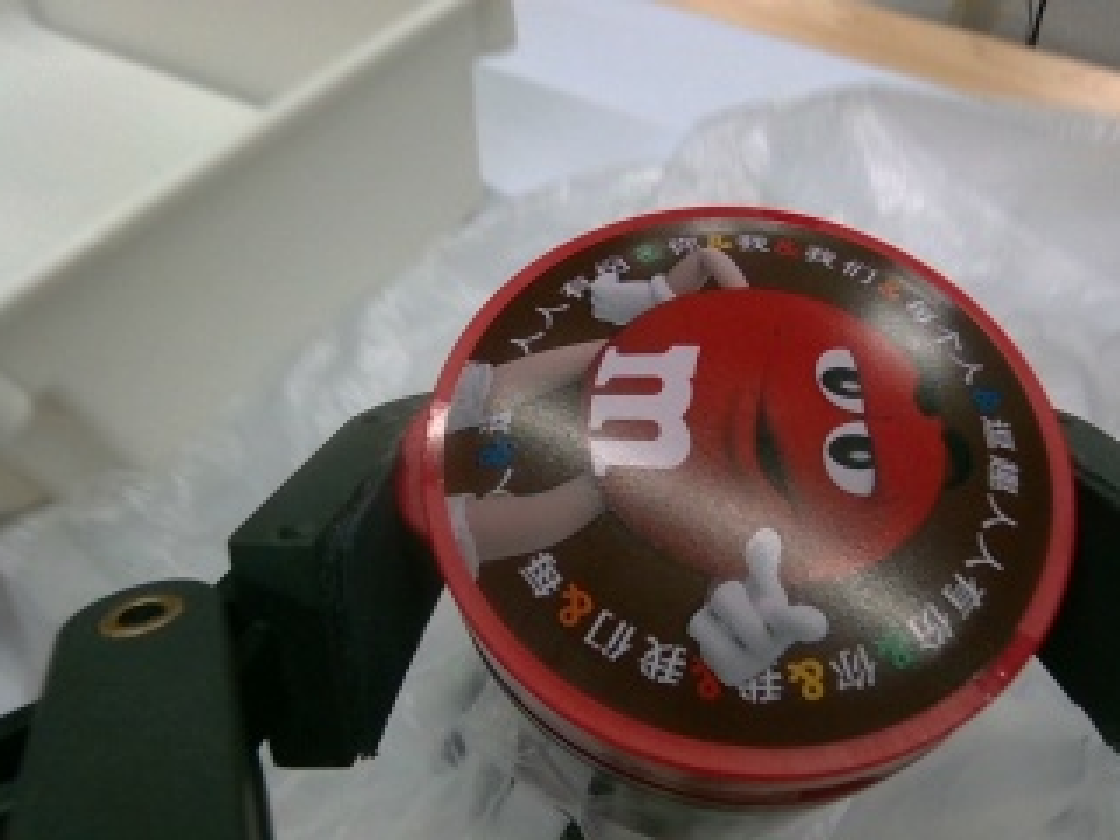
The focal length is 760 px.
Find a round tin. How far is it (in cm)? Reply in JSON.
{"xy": [736, 502], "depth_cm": 7.4}
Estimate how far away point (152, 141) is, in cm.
29.9
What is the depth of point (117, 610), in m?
0.06
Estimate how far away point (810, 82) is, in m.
0.34
